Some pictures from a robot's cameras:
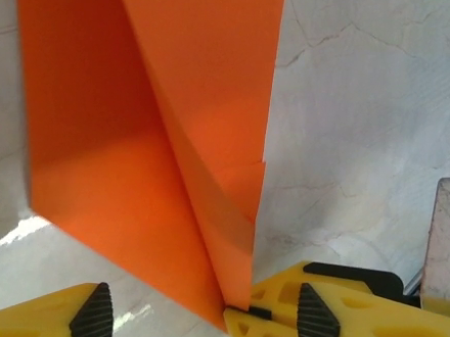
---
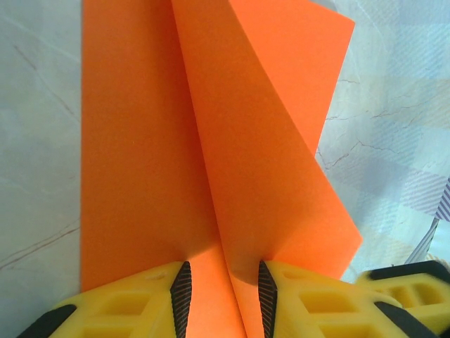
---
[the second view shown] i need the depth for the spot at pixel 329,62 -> 0.111 m.
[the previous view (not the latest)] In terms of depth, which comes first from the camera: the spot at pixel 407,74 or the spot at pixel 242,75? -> The spot at pixel 242,75.
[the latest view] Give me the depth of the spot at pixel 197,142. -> 0.078 m.
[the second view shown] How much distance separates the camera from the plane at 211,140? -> 0.078 m.
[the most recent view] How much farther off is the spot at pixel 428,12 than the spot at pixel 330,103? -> 0.046 m.
